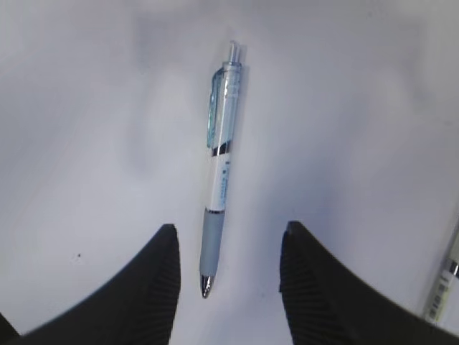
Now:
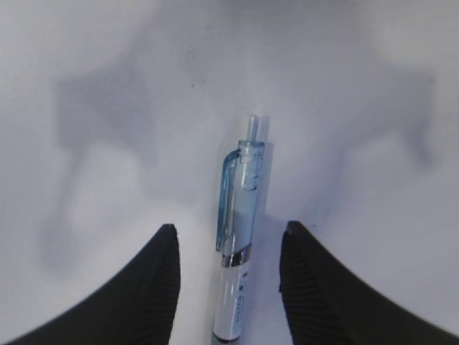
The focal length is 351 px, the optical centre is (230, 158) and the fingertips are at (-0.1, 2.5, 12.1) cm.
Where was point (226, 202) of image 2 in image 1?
[214, 111]
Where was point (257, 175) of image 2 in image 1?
[235, 86]
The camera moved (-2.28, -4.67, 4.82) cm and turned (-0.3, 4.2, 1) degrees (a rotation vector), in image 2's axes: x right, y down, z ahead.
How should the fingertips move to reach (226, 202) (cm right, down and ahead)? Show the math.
In image 1: (214, 111)
Lens distortion: small
With the camera's turn undone = (214, 111) rotated by (0.3, -4.2, -1) degrees = (187, 109)
Shift in y = 109 − 202 = -93 px
Pixels from centre = 109 − 158 = -49 px
Depth = (focal length × move down − pixels from centre × move ahead) / shift = (351 × (-4.67) − (-49) × 4.82) / (-93) = (-1639.17 − (-236.18)) / (-93) = -1402.99 / (-93) = 15.1 cm
Right of the camera = (x − centre x) × depth / focal length = (226 − 230) × 15.1 / 351 = -0.2 cm
Down from the camera = (y − centre y) × depth / focal length = (202 − 158) × 15.1 / 351 = 1.9 cm
Offset = (right, down, depth) − fingertips = (-0.2, 1.9, 15.1) − (-0.1, 2.5, 12.1) = (-0.1, -0.6, 3.0) cm
Would closing now pinch that exact spot? no
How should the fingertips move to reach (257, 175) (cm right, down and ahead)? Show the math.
In image 1: (235, 86)
Lens distortion: small
With the camera's turn undone = (235, 86) rotated by (0.3, -4.2, -1) degrees = (208, 84)
Shift in y = 84 − 175 = -91 px
Pixels from centre = 84 − 158 = -74 px
Depth = (focal length × move down − pixels from centre × move ahead) / shift = (351 × (-4.67) − (-74) × 4.82) / (-91) = (-1639.17 − (-356.68)) / (-91) = -1282.49 / (-91) = 14.1 cm
Right of the camera = (x − centre x) × depth / focal length = (257 − 230) × 14.1 / 351 = 1.1 cm
Down from the camera = (y − centre y) × depth / focal length = (175 − 158) × 14.1 / 351 = 0.7 cm
Offset = (right, down, depth) − fingertips = (1.1, 0.7, 14.1) − (-0.1, 2.5, 12.1) = (1.2, -1.8, 2.0) cm
Would closing now pinch that exact spot? no
